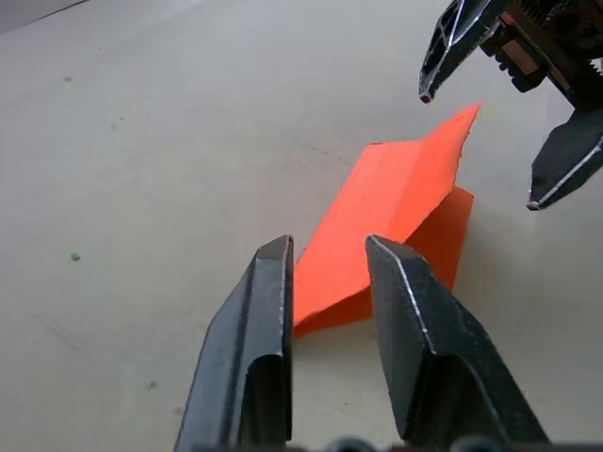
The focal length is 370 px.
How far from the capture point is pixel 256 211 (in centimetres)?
18.9

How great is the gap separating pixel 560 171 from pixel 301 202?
11.4 cm

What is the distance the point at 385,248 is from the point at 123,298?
0.12 m

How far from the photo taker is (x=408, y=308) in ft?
0.22

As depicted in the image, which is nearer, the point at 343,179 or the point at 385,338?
the point at 385,338

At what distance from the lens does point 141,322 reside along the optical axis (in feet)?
0.48

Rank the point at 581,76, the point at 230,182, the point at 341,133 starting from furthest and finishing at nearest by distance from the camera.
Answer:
the point at 341,133, the point at 230,182, the point at 581,76

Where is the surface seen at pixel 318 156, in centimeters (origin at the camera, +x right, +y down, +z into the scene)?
(1.0, -4.0, 22.0)

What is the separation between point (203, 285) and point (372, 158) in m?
0.12

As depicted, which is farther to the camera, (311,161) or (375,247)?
(311,161)

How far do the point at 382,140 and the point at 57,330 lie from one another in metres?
0.20

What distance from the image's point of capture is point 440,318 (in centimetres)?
6.4

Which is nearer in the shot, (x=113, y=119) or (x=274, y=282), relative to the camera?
(x=274, y=282)

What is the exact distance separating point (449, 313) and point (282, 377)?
3.1 cm

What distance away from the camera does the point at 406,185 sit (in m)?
0.18

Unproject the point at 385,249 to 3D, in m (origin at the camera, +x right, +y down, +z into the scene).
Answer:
(0.019, 0.006, 0.086)

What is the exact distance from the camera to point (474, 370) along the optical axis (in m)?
0.06

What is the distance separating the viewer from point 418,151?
0.19m

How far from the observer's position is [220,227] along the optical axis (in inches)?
7.07

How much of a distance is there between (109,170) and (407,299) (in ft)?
0.58

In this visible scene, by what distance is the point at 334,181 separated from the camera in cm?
21.0

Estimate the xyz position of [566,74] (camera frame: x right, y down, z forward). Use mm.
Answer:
(106, -60, 146)

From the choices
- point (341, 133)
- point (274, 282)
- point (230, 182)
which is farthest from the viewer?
point (341, 133)
